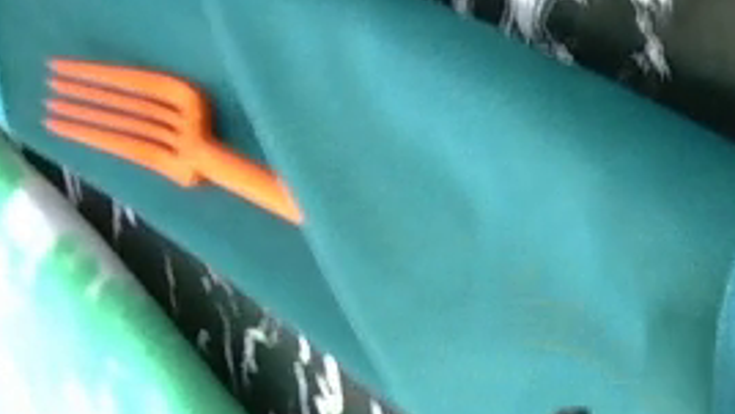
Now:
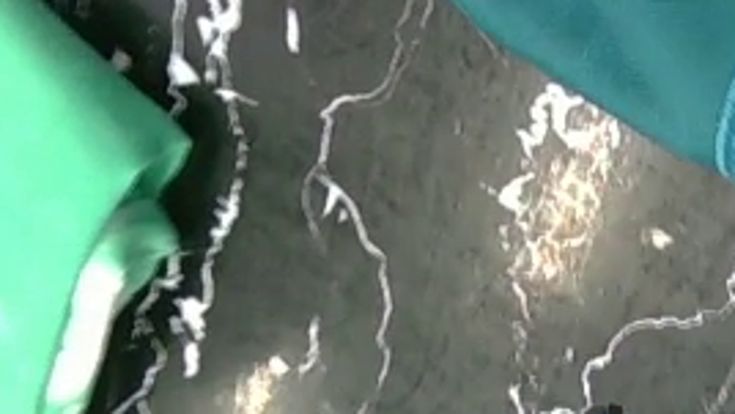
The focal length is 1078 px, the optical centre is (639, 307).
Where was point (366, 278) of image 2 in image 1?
out of view
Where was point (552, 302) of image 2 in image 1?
out of view
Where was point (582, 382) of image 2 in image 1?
out of view
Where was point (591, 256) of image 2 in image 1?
out of view
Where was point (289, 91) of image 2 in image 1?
out of view
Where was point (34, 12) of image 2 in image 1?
[198, 392]
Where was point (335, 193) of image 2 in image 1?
out of view
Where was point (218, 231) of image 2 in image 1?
out of view
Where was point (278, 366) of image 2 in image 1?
out of view
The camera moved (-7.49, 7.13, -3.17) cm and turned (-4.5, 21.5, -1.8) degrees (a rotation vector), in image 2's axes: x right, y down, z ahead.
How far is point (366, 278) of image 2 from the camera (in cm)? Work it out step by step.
Same point in image 1: out of view, so can't triangulate
Depth ≈ 27.6 cm
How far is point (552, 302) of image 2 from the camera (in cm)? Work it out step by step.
Same point in image 1: out of view, so can't triangulate
Depth ≈ 25.6 cm
